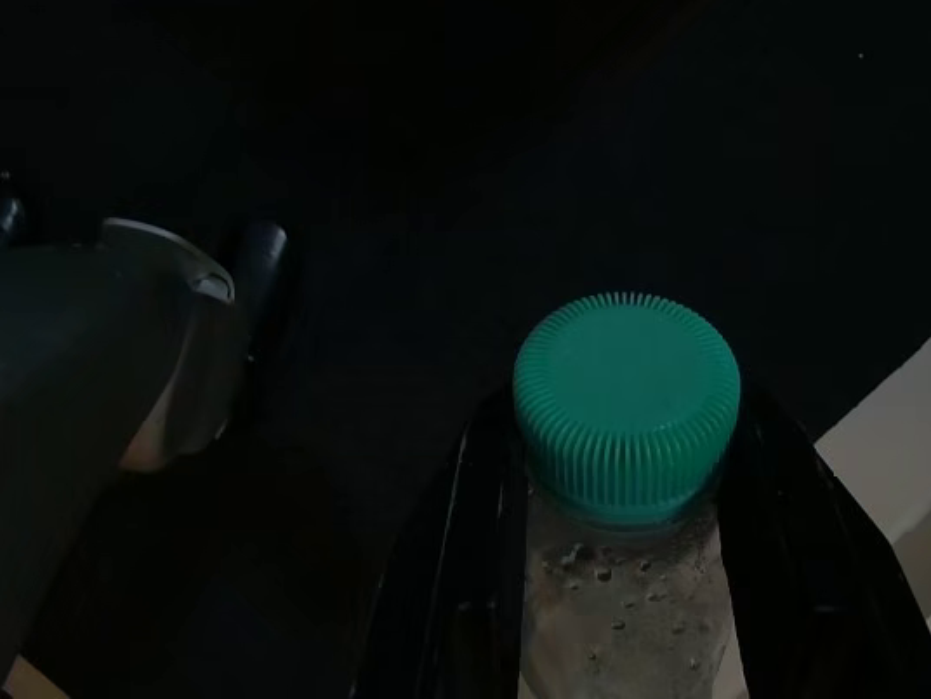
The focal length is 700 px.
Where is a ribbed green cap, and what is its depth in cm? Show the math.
Position in the image: (627, 381)
Edges: (627, 294), (627, 525)
Size in pixels = 525 - 294 = 231 px
Physical size ~ 3.0 cm
Depth = focal length * physical size / size in pixels = 700 * 3.0 / 231 = 9.1 cm
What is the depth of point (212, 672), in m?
0.56
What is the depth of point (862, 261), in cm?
62.5
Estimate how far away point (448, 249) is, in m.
0.57
